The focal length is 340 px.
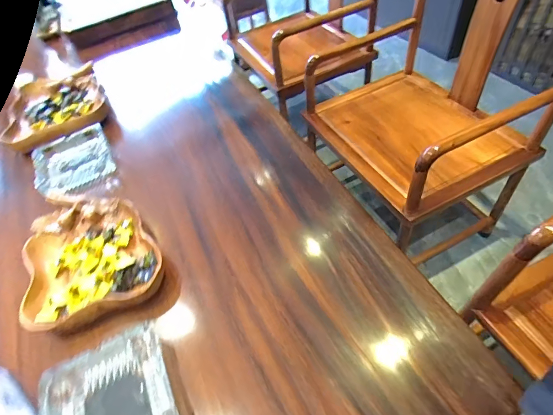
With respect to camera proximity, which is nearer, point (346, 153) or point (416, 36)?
point (346, 153)

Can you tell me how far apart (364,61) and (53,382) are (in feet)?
4.871

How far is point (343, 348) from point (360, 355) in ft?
0.075

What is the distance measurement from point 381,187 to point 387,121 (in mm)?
339

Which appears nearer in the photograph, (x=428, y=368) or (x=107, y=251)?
(x=428, y=368)

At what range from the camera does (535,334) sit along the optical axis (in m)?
0.705

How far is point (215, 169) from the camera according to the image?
686mm

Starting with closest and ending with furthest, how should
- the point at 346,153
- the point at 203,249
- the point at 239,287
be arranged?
the point at 239,287 → the point at 203,249 → the point at 346,153

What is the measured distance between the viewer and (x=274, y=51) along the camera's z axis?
1.334 meters

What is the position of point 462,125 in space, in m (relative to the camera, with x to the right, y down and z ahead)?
(0.615, -0.271, 1.134)

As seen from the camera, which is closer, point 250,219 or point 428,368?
point 428,368

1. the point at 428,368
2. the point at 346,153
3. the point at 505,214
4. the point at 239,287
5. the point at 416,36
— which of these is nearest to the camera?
the point at 428,368

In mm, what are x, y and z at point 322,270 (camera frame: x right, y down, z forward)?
(70, 97, 524)

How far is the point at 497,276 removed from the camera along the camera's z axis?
66.1 cm

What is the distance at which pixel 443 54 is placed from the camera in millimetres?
2368

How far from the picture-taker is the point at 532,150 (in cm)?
101.0

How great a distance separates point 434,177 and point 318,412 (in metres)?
0.779

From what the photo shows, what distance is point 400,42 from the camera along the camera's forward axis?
207.5cm

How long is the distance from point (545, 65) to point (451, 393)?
224.6cm

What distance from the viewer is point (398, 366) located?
42.6 cm

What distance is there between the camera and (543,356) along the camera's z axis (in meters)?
0.676

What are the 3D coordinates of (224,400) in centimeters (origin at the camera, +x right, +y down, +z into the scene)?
(-6.6, 24.4, 43.5)

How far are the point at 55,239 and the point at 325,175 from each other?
0.500 metres
